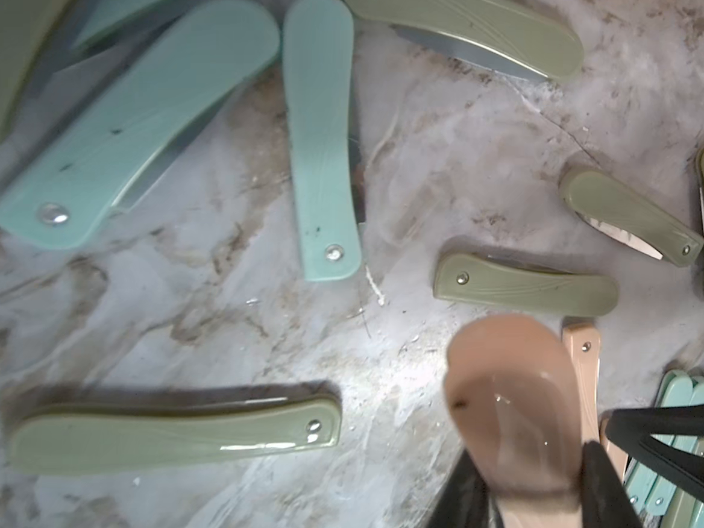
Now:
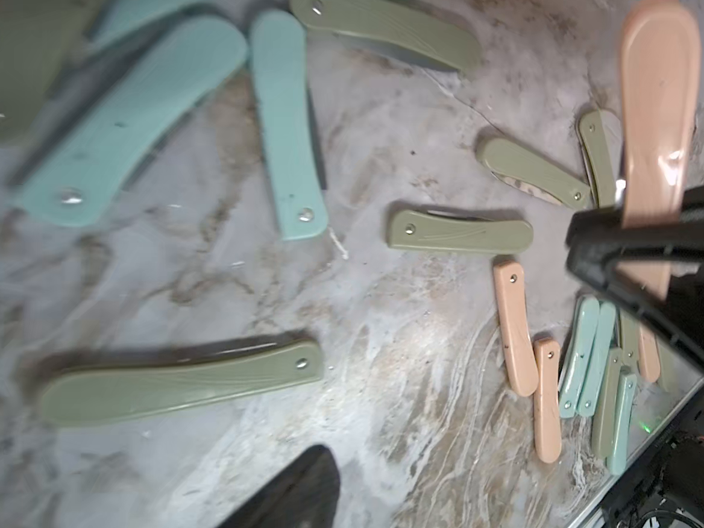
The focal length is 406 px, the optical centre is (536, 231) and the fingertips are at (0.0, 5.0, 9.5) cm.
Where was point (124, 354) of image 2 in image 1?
[116, 393]
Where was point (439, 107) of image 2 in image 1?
[519, 125]
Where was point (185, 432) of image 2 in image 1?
[179, 483]
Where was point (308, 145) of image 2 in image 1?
[345, 167]
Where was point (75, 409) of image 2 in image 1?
[52, 457]
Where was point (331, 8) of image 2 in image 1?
out of view
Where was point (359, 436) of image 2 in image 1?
[377, 506]
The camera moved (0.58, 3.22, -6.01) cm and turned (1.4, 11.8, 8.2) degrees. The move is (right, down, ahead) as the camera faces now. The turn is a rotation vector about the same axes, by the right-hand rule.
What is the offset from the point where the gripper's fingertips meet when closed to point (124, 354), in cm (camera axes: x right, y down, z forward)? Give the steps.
Same point in image 1: (116, 393)
Lens distortion: small
With the camera's turn undone = (116, 393) rotated by (-1.4, -11.8, -8.2) degrees = (-75, 539)
Shift in x = -75 - 124 = -199 px
Pixels from centre = -75 - 536 = -611 px
Depth = (focal length × move right - pixels from centre × move ahead) / shift = (406 × 0.58 - (-611) × (-6.01)) / (-199) = (235.48 - 3672.11) / (-199) = -3436.63 / (-199) = 17.3 cm
Right of the camera ≈ -17.6 cm
Down from the camera ≈ 4.9 cm
Offset = (right, down, depth) - fingertips = (-17.6, 4.9, 17.3) - (0.0, 5.0, 9.5) = (-17.6, -0.1, 7.8) cm
Between the fingers? no
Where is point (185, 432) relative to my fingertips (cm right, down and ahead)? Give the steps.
Same point in image 1: (179, 483)
Lens distortion: small
With the camera's turn undone = (179, 483) rotated by (-1.4, -11.8, -8.2) degrees = (42, 628)
Shift in y = 628 - 432 = 196 px
Pixels from centre = 628 - 231 = 397 px
Depth = (focal length × move down - pixels from centre × move ahead) / shift = (406 × 3.22 - 397 × (-6.01)) / 196 = (1307.32 - (-2385.97)) / 196 = 3693.29 / 196 = 18.8 cm
Right of the camera ≈ -16.3 cm
Down from the camera ≈ 8.7 cm
Offset = (right, down, depth) - fingertips = (-16.3, 8.7, 18.8) - (0.0, 5.0, 9.5) = (-16.3, 3.7, 9.3) cm
Between the fingers? no
